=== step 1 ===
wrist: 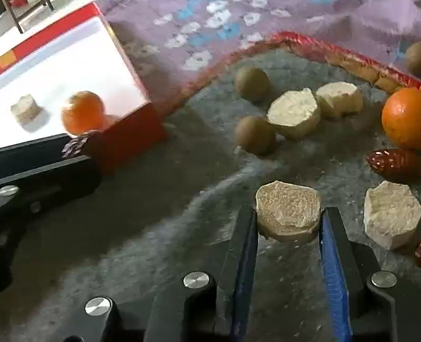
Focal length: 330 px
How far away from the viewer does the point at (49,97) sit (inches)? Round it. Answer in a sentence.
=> In camera coordinates, the point at (49,97) has a depth of 11 in.
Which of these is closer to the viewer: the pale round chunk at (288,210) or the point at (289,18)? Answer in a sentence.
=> When the pale round chunk at (288,210) and the point at (289,18) are compared by distance to the camera, the closer is the pale round chunk at (288,210).
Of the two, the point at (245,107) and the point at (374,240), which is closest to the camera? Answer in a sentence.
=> For the point at (245,107) versus the point at (374,240), closer to the camera is the point at (374,240).
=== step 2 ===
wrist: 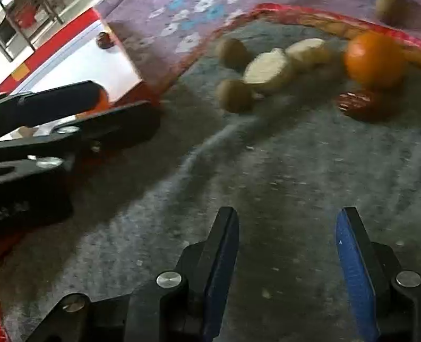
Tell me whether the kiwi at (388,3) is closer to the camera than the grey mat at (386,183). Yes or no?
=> No
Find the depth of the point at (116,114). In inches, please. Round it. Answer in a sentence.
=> From the lens, the point at (116,114) is about 5 in away.
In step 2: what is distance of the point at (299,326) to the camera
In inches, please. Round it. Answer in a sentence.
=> In camera coordinates, the point at (299,326) has a depth of 5 in.
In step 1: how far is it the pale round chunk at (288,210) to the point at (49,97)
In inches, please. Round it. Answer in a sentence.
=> From the pale round chunk at (288,210) to the point at (49,97) it is 10 in.
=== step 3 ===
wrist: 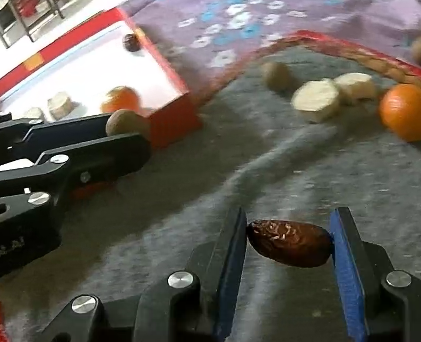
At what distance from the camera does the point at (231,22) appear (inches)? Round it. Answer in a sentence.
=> From the lens, the point at (231,22) is about 13 in away.
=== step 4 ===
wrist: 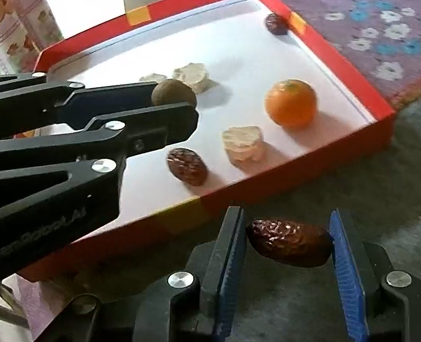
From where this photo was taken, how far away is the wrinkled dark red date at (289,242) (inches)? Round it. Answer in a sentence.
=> From the viewpoint of this photo, the wrinkled dark red date at (289,242) is 4 in away.
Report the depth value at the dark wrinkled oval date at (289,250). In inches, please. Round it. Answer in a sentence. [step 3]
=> The camera is separated from the dark wrinkled oval date at (289,250) by 4 in.
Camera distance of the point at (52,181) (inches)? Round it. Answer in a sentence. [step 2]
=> Looking through the camera, the point at (52,181) is about 4 in away.
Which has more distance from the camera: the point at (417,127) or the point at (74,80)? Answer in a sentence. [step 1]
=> Seen from the camera, of the point at (74,80) and the point at (417,127) the further one is the point at (74,80).
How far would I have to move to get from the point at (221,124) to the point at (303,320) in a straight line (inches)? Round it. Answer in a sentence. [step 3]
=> Between the point at (221,124) and the point at (303,320), the distance is 6 in.
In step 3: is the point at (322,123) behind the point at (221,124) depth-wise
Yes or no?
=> No
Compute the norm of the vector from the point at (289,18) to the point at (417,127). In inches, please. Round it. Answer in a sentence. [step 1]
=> The distance of the point at (289,18) from the point at (417,127) is about 7 in.
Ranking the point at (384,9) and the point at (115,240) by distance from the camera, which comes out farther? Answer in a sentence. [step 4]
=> Of the pair the point at (384,9) and the point at (115,240), the one farther out is the point at (384,9).
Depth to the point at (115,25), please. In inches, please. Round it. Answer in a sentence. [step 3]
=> Measured from the camera, the point at (115,25) is 16 in away.
